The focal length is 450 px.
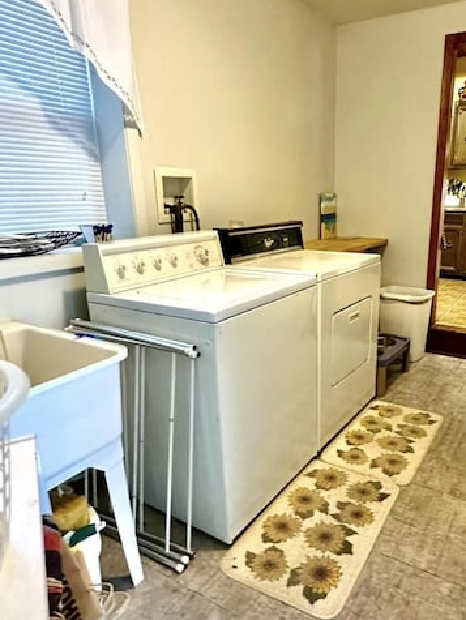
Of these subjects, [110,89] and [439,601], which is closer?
[439,601]

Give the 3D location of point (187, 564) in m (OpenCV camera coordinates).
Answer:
(-0.15, 0.89, 1.60)

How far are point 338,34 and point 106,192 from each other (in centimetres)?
238

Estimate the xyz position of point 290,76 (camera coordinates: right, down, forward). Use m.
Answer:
(0.39, -1.50, 2.92)

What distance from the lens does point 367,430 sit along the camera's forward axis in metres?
2.32

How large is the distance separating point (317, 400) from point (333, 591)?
792mm

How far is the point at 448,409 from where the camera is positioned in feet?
8.15

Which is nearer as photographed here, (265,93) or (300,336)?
(300,336)

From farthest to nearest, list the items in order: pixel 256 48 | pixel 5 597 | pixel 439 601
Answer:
1. pixel 256 48
2. pixel 439 601
3. pixel 5 597

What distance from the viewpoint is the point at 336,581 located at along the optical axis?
1.45 metres

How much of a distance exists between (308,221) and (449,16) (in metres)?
1.62

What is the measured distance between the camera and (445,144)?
3.04 m

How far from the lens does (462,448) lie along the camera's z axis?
2097 mm

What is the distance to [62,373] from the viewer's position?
1.58 meters

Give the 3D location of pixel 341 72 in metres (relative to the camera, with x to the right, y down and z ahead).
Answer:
(0.84, -1.79, 3.38)

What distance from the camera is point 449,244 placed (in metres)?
5.41

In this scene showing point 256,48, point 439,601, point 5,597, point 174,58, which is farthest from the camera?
point 256,48

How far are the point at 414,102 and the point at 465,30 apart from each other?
20.1 inches

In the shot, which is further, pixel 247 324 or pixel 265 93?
pixel 265 93

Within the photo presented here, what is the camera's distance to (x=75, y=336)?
155cm

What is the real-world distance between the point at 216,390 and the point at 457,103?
17.8ft

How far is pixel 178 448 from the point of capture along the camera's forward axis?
5.51ft

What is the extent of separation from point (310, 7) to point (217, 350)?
2.69m
